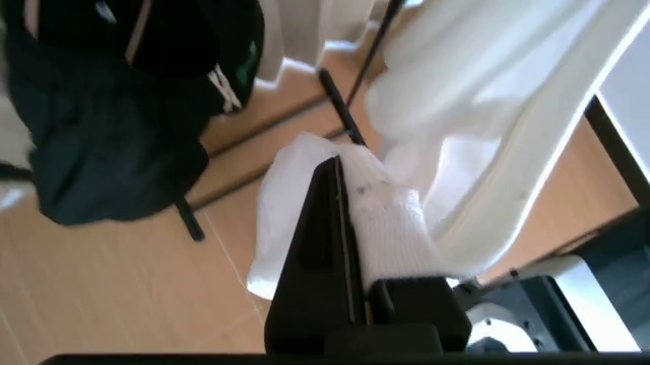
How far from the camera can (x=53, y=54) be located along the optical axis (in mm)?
277

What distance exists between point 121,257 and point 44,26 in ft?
3.857

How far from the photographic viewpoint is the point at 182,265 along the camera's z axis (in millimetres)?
1289

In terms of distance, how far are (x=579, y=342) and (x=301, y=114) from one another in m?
1.150

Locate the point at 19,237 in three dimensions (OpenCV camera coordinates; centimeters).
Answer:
(-112.8, 21.5, 125.1)

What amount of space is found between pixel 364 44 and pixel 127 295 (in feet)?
4.571

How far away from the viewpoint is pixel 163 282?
1.275 metres

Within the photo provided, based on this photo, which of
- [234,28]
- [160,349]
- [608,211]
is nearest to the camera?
[234,28]

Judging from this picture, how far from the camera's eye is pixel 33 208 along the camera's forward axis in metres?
1.259

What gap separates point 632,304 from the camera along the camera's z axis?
43.3cm

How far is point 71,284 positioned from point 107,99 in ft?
4.126

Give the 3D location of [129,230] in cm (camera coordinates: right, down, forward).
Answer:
(-73.2, 19.1, 127.9)

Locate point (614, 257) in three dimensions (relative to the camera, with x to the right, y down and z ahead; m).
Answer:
(0.392, 0.102, 0.438)

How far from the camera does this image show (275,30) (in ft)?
3.560

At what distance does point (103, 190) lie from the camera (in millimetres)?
374

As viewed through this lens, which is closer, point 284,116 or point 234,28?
point 234,28

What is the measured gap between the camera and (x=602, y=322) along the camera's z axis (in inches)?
16.89

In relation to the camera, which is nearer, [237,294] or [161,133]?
[161,133]

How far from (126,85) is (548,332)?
60.3cm

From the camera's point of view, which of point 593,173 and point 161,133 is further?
point 593,173

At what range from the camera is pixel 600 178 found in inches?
58.20

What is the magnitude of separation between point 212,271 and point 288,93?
0.779 m

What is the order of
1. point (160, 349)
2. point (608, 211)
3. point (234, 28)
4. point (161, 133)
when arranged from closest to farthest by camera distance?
point (161, 133), point (234, 28), point (160, 349), point (608, 211)
